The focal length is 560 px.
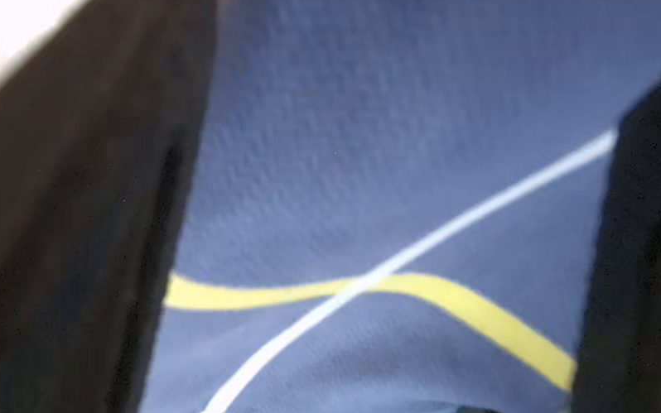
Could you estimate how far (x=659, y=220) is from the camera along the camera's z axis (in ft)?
0.273

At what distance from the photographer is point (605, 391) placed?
80mm

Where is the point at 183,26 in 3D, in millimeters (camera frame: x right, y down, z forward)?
(-20, -23, 75)

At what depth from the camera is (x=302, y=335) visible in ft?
0.554

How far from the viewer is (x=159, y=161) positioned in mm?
76

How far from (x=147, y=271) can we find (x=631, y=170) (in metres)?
0.072

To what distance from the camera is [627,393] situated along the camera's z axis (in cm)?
7.8

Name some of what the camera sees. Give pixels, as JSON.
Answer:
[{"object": "pillowcase", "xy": [391, 110]}]

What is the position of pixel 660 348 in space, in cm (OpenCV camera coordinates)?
(4.2, 1.8, 7.9)

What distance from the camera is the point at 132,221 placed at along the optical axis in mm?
72

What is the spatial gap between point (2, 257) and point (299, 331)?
12.5 centimetres

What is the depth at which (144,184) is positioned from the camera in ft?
0.238

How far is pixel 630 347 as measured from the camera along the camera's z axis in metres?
0.080
